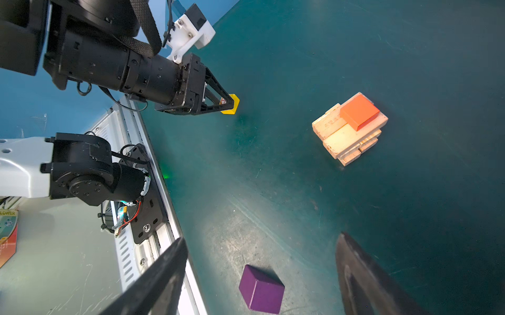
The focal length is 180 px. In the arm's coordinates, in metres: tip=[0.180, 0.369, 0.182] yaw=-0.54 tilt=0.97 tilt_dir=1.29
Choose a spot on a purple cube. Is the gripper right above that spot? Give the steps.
Purple cube: at (262, 291)
Where the gripper would land: (295, 239)
Gap right in the image ≈ -0.041 m
Gap up in the image ≈ -0.052 m
Image right, in the arm's axes = (cos(yaw), sin(yaw)) = (cos(-0.54), sin(-0.54)) = (0.858, -0.514)
Image up, in the arm's axes = (-sin(yaw), cos(yaw)) = (0.514, 0.858)
Move = gap right × image right + gap up × image up = -0.041 × (0.858, -0.514) + (-0.052) × (0.514, 0.858) = (-0.062, -0.024) m
Target = tip + move = (0.180, 0.369) + (-0.062, -0.024) = (0.118, 0.345) m
Length of the move = √((-0.062)² + (-0.024)²) = 0.066 m
Lined up (within 0.02 m)? 0.066 ≥ 0.02, so no
